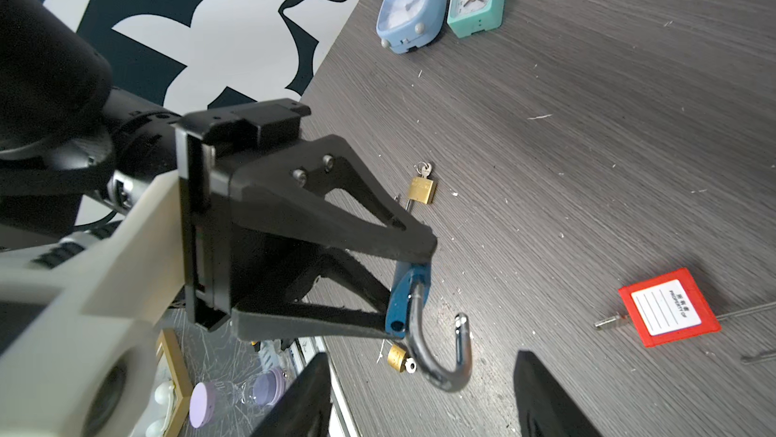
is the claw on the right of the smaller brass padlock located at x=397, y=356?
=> yes
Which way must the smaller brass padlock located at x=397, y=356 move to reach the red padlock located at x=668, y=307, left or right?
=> right
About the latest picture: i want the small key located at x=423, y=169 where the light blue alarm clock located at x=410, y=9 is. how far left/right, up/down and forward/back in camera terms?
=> left: 1.7 centimetres / up: 19.6 centimetres / forward: 2.2 centimetres
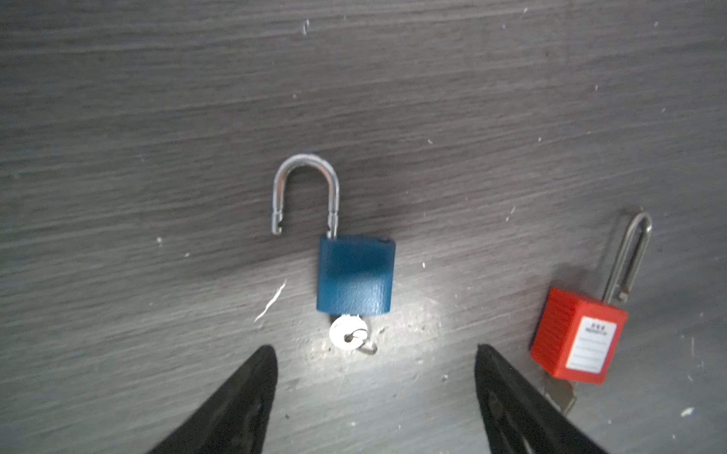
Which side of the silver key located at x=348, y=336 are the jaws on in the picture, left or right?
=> right
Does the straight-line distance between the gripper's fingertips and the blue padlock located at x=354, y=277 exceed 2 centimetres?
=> yes
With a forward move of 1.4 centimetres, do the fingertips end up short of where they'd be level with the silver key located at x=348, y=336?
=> yes
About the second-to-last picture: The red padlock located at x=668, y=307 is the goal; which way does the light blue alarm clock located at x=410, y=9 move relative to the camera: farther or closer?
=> closer
